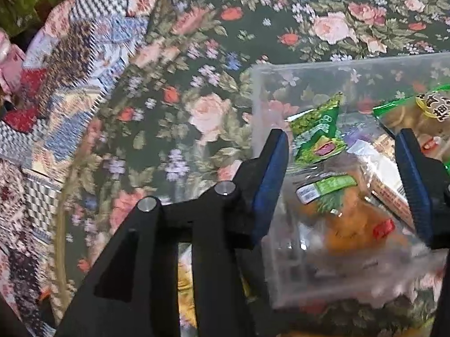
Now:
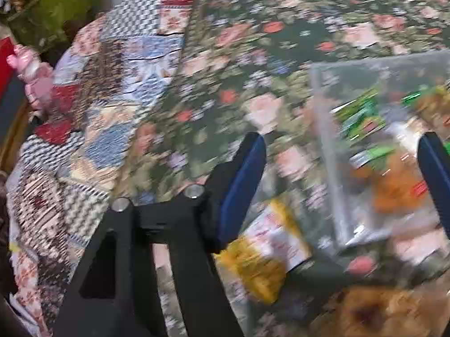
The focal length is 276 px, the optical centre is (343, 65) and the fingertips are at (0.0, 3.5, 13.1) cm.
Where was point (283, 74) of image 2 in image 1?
[235, 71]
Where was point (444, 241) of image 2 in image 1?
[411, 284]
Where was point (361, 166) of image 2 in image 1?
[309, 202]
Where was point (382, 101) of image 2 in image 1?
[349, 110]
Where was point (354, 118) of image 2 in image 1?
[309, 135]
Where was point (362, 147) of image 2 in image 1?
[313, 175]
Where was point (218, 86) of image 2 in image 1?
[163, 82]
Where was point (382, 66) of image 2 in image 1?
[351, 68]
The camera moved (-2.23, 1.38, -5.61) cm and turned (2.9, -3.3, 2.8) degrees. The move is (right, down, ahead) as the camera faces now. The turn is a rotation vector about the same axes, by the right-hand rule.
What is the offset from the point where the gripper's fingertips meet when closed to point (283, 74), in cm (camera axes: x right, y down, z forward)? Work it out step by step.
In image 1: (235, 71)
Lens distortion: too large to triangulate
Estimated depth ~ 33.8 cm
Right of the camera ~ -7.5 cm
Down from the camera ~ 1.1 cm
From the fingertips = (right, down, depth) - fingertips = (-7.5, 1.1, 33.8) - (0.0, 3.5, 13.1) = (-7.5, -2.4, 20.7) cm
Between the fingers? no
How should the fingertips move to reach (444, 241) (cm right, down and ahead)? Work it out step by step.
In image 1: (411, 284)
Lens distortion: too large to triangulate
Estimated depth ~ 20.3 cm
Right of the camera ~ 9.3 cm
Down from the camera ~ 16.1 cm
From the fingertips = (right, down, depth) - fingertips = (9.3, 16.1, 20.3) - (0.0, 3.5, 13.1) = (9.3, 12.6, 7.2) cm
Between the fingers? no
